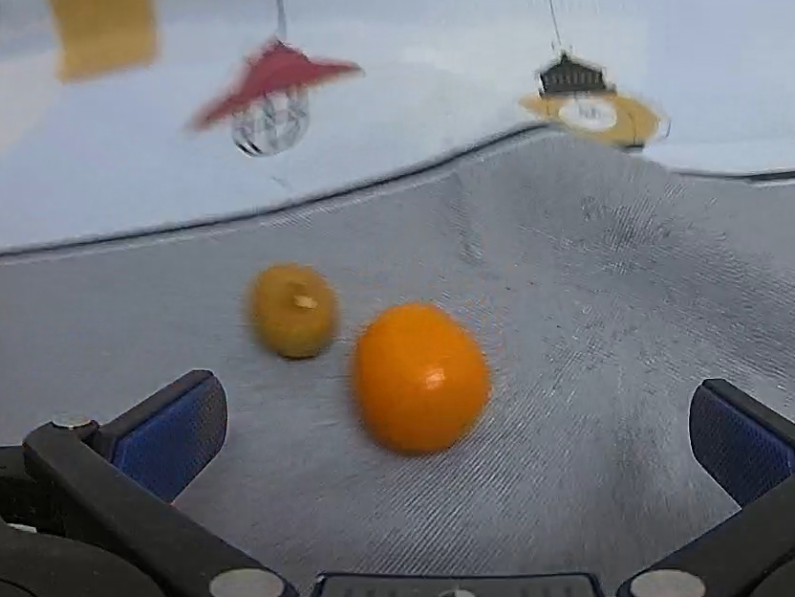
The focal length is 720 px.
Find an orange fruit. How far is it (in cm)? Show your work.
Position in the image: (418, 376)
Edge pixels: (364, 329), (468, 433)
Apparent size = sqrt((468 - 364)^2 + (433 - 329)^2) = 147 px
True size: about 3.7 cm
Distance = focal length * true size / apparent size = 720 * 3.7 / 147 = 18.1 cm
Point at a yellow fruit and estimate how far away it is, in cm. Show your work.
Position in the image: (290, 310)
Edge pixels: (292, 262), (292, 360)
Apparent size = 360 - 262 = 98 px
True size: about 2.8 cm
Distance = focal length * true size / apparent size = 720 * 2.8 / 98 = 20.6 cm
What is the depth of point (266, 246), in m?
0.23
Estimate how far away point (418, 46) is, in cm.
31.8
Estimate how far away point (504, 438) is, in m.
0.17
